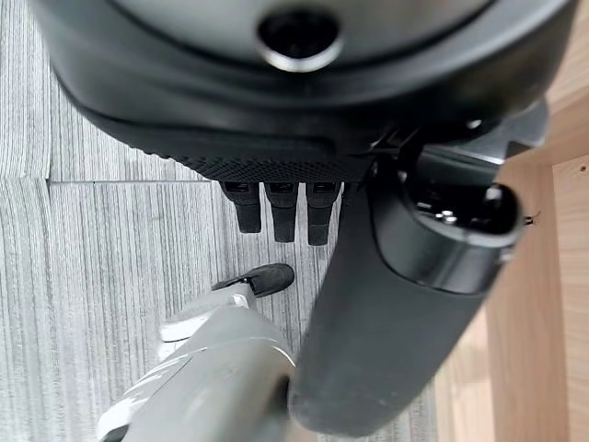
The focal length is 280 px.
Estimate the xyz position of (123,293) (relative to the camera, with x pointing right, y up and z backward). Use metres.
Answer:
(-0.374, -0.126, -0.572)

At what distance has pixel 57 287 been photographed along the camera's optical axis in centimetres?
55.3

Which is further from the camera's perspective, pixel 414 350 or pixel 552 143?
pixel 552 143

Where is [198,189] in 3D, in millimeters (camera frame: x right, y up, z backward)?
(-237, 91, -607)

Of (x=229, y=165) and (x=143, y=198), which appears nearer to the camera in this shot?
(x=229, y=165)

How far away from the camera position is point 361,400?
75 mm

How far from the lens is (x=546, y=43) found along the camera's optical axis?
0.04m

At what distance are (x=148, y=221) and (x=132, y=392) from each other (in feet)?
1.66

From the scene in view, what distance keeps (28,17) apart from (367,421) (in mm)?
922

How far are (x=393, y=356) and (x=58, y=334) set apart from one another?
72.2cm

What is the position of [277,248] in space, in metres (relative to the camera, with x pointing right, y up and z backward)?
(-0.068, -0.038, -0.630)

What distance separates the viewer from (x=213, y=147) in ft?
0.19

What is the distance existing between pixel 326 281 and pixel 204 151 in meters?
0.04

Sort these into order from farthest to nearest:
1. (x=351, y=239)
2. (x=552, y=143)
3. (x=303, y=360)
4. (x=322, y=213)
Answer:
(x=552, y=143), (x=322, y=213), (x=303, y=360), (x=351, y=239)

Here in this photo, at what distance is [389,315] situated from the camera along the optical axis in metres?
0.06

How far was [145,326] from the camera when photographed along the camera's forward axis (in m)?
0.58

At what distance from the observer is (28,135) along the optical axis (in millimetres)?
556

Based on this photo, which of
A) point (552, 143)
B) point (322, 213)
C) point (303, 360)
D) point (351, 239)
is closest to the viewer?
point (351, 239)

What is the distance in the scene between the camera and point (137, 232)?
1.909 feet

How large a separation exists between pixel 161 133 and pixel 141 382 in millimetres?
156

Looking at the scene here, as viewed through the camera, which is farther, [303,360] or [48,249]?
[48,249]

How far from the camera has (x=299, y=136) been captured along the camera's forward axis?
5.4 cm

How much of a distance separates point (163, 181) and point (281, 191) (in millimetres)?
566
